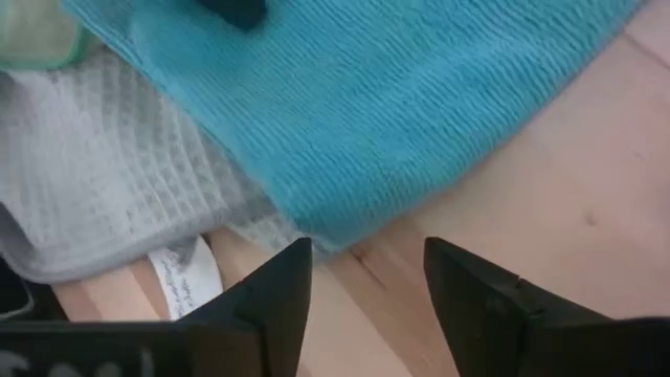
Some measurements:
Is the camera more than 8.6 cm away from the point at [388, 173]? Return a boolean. true
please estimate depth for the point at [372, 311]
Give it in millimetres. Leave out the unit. 136
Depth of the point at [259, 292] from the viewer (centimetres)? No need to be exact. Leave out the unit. 7
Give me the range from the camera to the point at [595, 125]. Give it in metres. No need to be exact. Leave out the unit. 0.11
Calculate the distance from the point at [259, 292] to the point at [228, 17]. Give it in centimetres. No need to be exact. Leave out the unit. 11
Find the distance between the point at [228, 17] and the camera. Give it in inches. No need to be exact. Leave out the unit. 5
